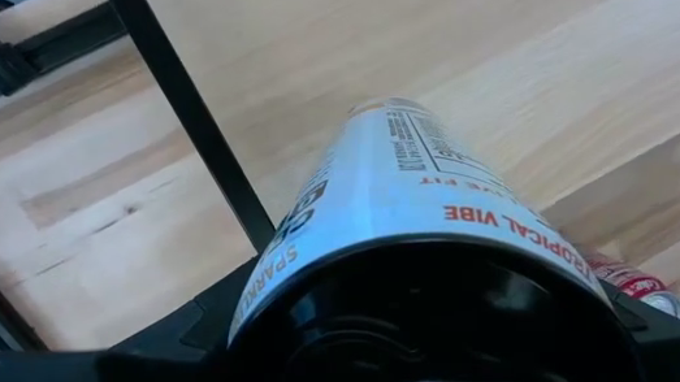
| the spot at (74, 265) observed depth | 333 mm |
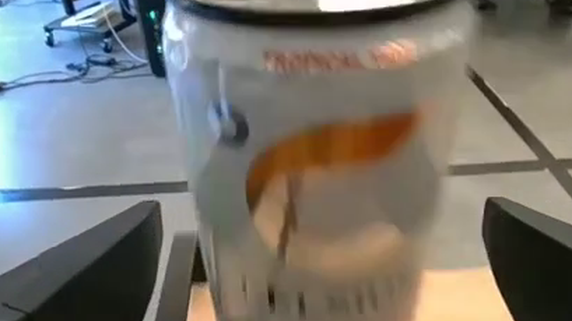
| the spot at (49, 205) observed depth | 1812 mm |
